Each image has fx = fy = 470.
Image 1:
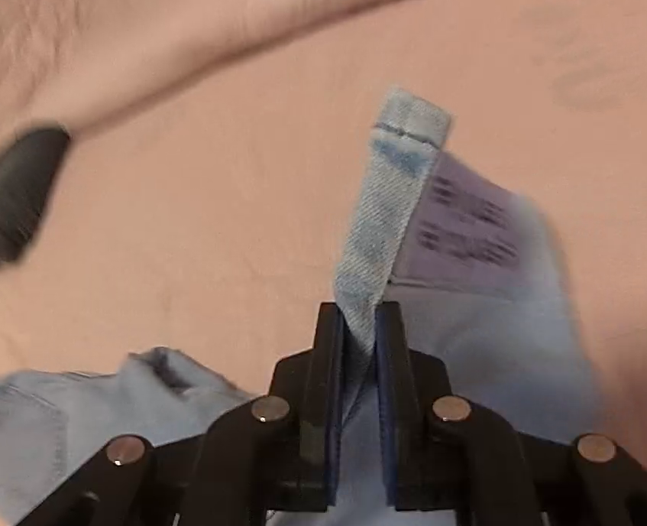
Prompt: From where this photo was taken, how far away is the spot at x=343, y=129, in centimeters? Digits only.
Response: 35.0

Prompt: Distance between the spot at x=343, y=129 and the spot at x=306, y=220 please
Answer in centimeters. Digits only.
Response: 8.0

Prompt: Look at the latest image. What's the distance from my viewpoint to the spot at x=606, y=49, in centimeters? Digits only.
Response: 25.2

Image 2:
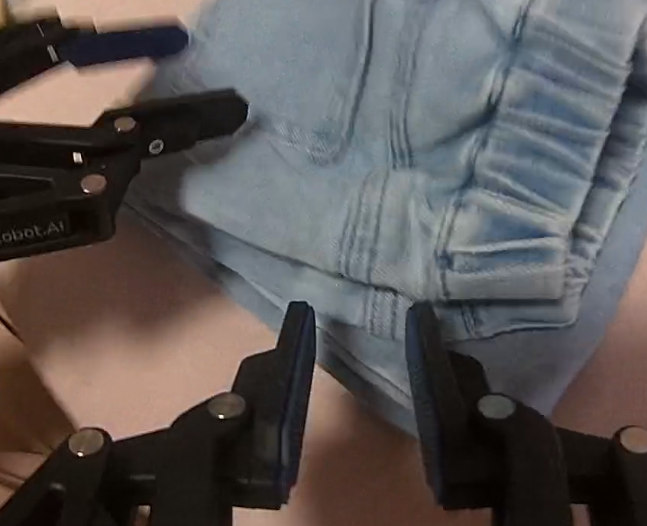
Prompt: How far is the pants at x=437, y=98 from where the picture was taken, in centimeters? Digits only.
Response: 12.3

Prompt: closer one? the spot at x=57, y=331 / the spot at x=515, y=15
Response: spot at x=515, y=15

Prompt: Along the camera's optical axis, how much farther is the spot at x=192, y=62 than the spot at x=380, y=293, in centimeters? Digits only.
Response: 6.1

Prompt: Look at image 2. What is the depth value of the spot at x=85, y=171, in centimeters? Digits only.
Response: 10.3

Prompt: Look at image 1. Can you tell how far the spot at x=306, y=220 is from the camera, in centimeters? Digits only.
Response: 32.5

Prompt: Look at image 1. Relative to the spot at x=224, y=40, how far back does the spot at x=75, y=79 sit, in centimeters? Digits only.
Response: 14.4

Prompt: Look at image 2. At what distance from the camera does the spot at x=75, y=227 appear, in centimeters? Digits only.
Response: 10.0

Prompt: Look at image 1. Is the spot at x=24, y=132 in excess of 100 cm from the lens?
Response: no

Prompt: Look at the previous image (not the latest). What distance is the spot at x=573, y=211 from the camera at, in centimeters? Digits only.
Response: 22.5

